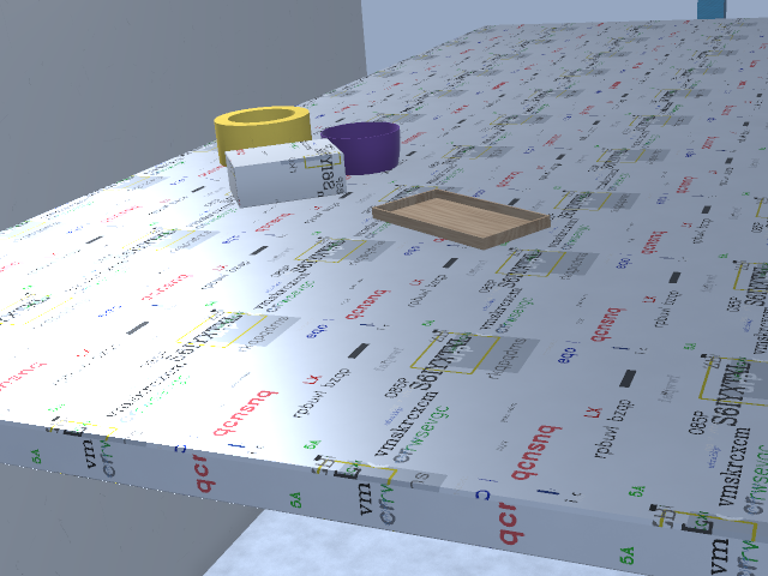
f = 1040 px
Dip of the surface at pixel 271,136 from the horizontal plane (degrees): 90
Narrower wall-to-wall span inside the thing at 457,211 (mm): 73
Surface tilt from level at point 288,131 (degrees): 90
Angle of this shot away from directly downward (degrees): 70
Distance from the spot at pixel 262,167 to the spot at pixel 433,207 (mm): 171
